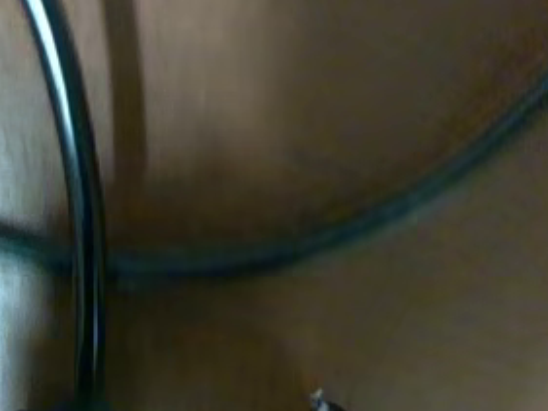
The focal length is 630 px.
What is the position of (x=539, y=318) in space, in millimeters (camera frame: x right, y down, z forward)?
(40, 18, 104)

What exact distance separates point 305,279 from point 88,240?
3.2 cm

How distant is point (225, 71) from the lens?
88mm

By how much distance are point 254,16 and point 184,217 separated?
2.9 cm

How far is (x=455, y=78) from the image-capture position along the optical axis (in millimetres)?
95

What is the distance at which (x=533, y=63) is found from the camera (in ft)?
0.320

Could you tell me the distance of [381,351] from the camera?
0.099 meters

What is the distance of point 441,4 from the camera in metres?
0.094

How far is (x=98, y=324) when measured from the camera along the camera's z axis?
0.088 meters

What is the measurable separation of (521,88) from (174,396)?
0.220 ft

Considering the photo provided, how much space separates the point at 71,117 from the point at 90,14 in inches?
0.55

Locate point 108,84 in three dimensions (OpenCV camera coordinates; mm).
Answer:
(-23, -17, 85)

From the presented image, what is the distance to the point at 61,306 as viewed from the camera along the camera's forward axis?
0.288ft

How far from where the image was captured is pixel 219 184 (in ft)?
0.297

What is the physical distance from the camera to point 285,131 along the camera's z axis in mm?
91

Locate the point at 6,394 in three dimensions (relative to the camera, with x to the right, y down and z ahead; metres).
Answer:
(-0.040, 0.028, 0.088)

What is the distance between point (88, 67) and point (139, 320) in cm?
3.7

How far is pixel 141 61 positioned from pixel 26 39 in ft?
0.052
